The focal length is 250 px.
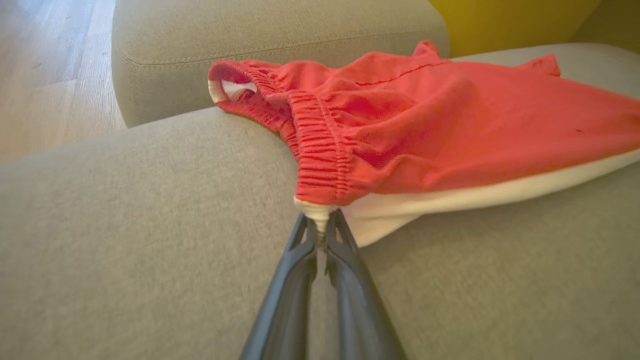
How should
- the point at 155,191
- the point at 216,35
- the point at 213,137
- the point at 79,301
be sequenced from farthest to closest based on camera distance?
the point at 216,35 > the point at 213,137 > the point at 155,191 > the point at 79,301

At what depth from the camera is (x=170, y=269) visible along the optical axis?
4.34 inches

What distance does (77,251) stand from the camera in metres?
0.112

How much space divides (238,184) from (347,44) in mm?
320

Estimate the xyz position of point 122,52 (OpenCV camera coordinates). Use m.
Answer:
(-0.238, -0.166, 0.283)

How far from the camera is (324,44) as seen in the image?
0.349 m

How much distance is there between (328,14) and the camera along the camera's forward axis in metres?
0.353

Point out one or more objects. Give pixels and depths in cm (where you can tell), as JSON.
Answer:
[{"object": "garment", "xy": [425, 130]}, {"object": "grey sofa cushion", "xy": [125, 225], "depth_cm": 12.2}]

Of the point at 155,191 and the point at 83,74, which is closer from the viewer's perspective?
the point at 155,191

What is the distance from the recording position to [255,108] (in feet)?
0.593

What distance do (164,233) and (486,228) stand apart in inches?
6.49

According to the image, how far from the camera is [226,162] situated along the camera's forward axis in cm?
15.1

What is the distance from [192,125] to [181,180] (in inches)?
2.03

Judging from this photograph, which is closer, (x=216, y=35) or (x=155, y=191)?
(x=155, y=191)

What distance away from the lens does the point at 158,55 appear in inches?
11.31

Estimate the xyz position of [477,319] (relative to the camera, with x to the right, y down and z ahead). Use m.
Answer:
(0.070, 0.058, 0.107)

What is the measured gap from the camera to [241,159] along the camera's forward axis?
0.152 m

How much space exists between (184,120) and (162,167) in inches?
1.83
